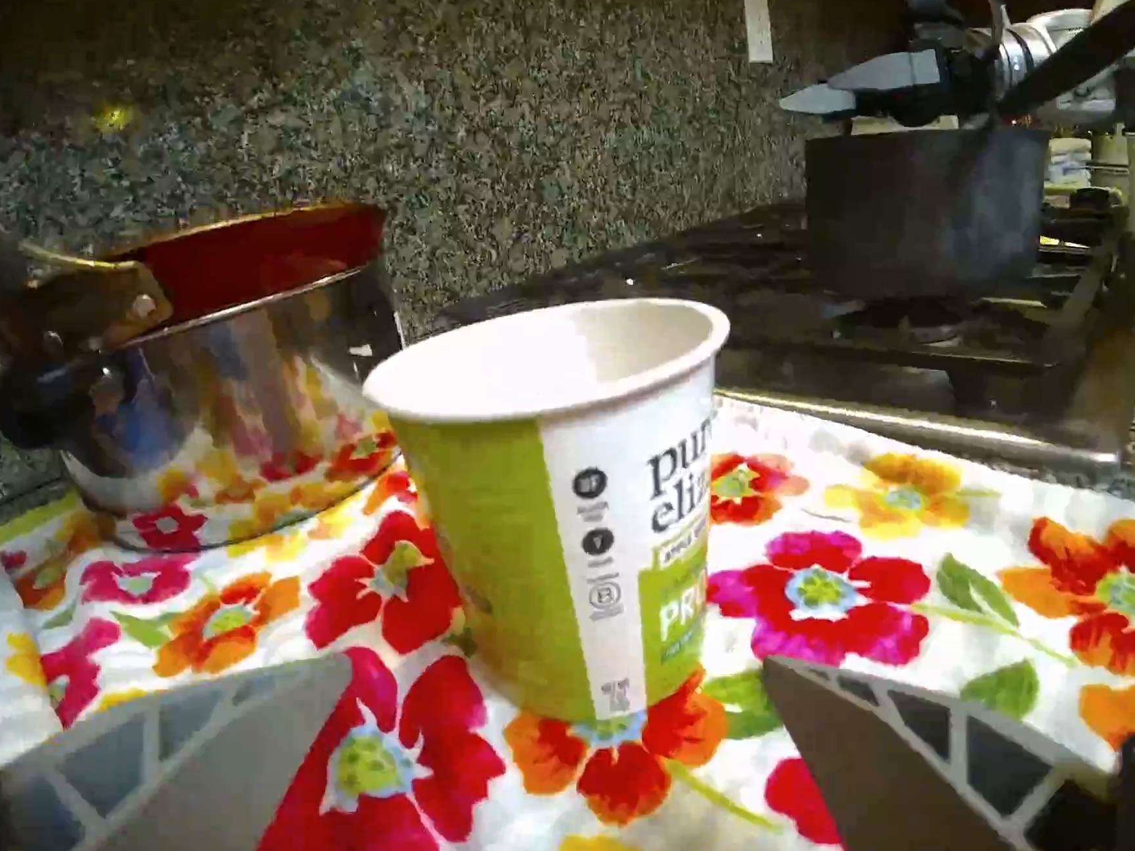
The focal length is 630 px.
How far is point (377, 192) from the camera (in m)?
0.565
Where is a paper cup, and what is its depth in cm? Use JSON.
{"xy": [551, 431], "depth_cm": 11.6}
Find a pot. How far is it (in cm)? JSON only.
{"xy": [221, 426], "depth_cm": 25.8}
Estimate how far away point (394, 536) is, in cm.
26.8
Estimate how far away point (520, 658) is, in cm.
15.7
